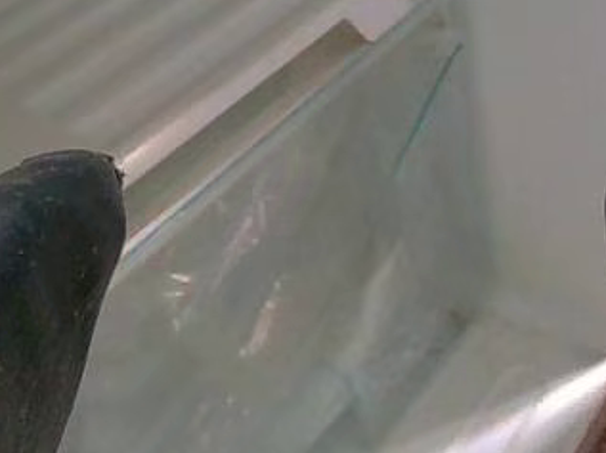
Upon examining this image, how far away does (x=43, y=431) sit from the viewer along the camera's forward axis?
0.262 ft

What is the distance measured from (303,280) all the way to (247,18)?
11.2 cm

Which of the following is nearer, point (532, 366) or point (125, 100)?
point (125, 100)

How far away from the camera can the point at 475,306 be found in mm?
440

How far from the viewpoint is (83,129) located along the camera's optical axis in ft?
0.767

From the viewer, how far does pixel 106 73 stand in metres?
0.259

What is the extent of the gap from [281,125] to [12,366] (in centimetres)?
20.9

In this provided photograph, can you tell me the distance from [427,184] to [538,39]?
8.5 centimetres

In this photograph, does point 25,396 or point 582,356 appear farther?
point 582,356

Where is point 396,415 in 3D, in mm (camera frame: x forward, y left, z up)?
(407, -48, -95)

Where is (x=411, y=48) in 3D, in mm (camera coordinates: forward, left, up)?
(313, -45, 72)

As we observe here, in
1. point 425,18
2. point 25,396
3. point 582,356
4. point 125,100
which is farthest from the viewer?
point 582,356

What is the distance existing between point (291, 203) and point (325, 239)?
0.112 ft

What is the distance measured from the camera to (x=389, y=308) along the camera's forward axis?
0.384m

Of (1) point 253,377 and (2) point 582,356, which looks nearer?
(1) point 253,377

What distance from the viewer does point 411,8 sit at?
301 millimetres

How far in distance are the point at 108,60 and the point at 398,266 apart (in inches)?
6.87

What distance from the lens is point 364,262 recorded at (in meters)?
0.354

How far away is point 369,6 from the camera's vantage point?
0.279 metres

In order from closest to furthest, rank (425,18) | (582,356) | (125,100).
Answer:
(125,100) < (425,18) < (582,356)

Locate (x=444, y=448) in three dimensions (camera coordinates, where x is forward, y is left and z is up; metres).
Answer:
(0.394, -0.070, -0.108)

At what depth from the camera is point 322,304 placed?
344mm

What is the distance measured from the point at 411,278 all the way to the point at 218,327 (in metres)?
0.126
